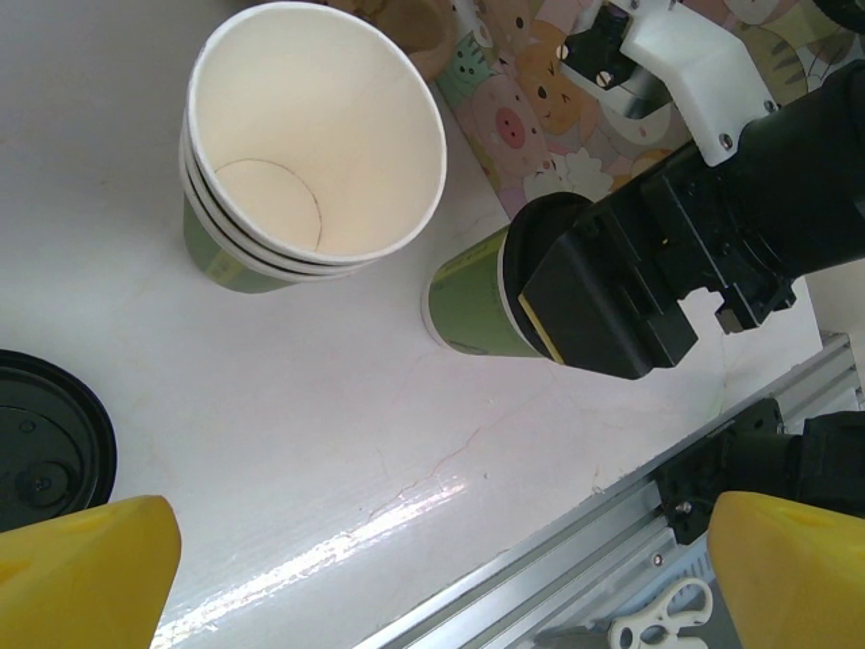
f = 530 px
(1) If a tag for the gripper must sit beside it facing the cup, should it go on the gripper's left or right side?
(A) right
(B) left
Solution: (B)
(2) Which side of the cup, left or right in the camera view, faces away from the black lid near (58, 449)?
(A) right
(B) left
Solution: (A)
